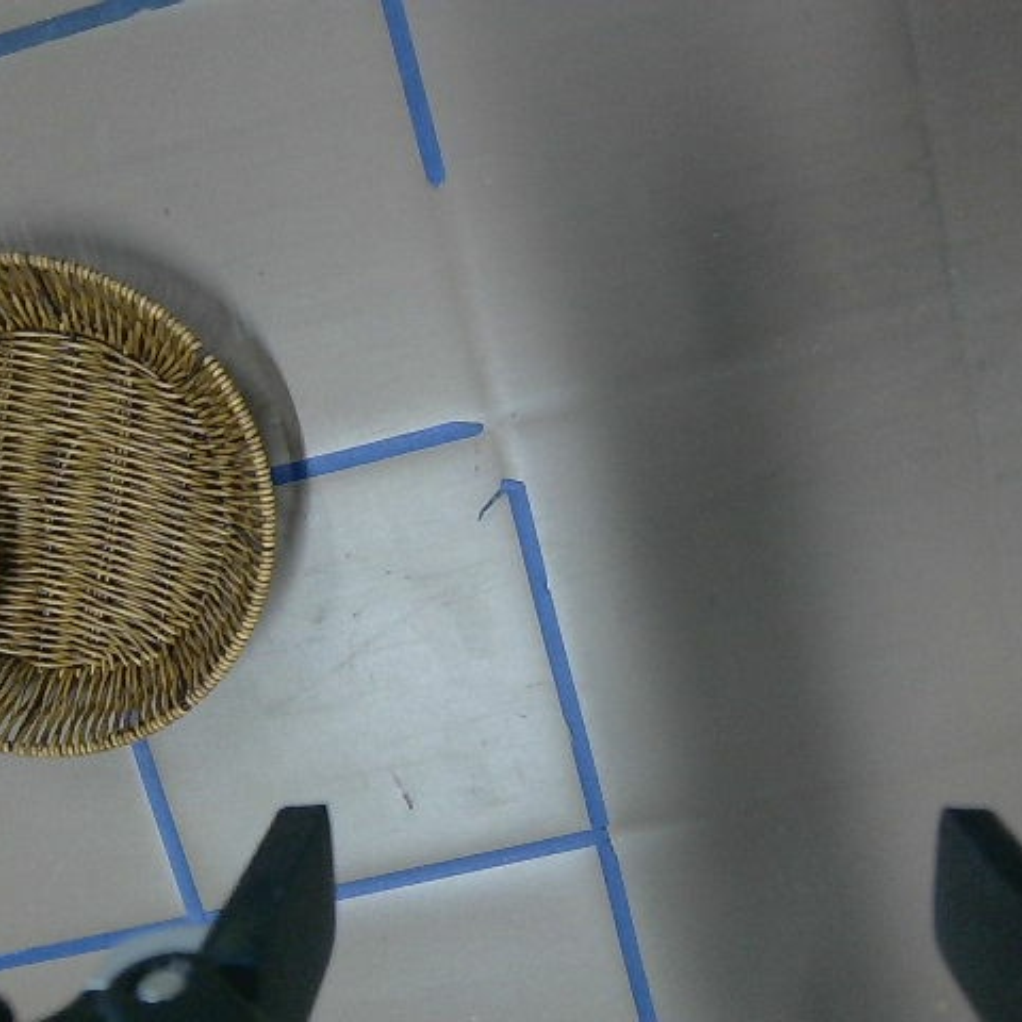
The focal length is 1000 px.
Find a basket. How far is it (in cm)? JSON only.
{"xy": [26, 394], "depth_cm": 48.8}
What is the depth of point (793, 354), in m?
0.501
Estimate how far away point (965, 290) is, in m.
0.493
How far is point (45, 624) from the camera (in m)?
0.510
